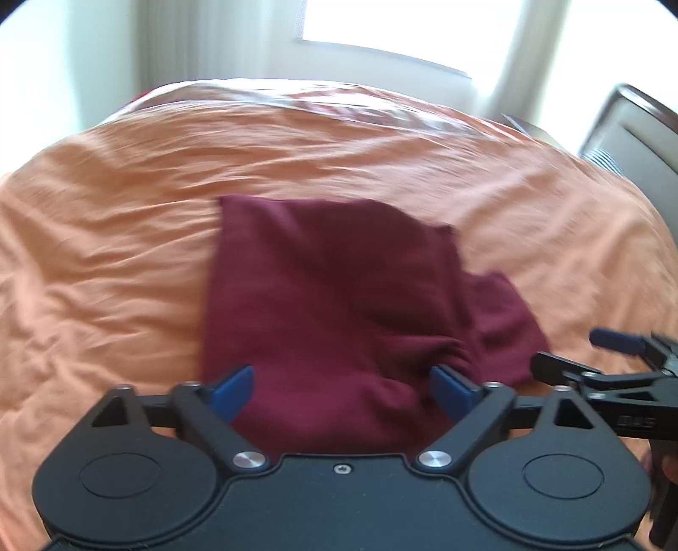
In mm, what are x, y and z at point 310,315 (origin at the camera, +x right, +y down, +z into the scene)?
(-26, 16, 247)

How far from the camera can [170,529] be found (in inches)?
1.48

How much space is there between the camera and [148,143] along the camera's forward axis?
0.387 m

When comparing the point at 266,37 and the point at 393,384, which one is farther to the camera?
the point at 266,37

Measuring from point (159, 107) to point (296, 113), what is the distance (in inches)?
10.37

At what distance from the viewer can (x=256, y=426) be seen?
7.60 inches

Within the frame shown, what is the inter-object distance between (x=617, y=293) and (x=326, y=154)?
1.650ft

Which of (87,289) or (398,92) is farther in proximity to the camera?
(398,92)

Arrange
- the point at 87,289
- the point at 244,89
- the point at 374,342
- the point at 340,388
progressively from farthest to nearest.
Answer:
the point at 244,89, the point at 87,289, the point at 374,342, the point at 340,388

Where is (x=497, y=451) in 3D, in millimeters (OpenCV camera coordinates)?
(35, 35, 60)

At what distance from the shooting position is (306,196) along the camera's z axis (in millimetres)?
394

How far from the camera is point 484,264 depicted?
0.378 metres

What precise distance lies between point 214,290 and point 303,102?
54.6 cm

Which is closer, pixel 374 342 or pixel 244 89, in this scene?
pixel 374 342

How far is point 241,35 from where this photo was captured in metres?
1.624

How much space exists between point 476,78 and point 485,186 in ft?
7.360

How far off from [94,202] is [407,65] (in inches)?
95.23

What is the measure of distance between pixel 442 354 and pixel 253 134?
427 mm

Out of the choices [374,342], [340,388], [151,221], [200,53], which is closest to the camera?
[340,388]

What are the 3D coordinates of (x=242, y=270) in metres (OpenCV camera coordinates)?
(-0.084, -0.021, 0.256)

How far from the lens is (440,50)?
1.832m

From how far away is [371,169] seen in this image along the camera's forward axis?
18.21 inches

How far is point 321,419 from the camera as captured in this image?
198mm
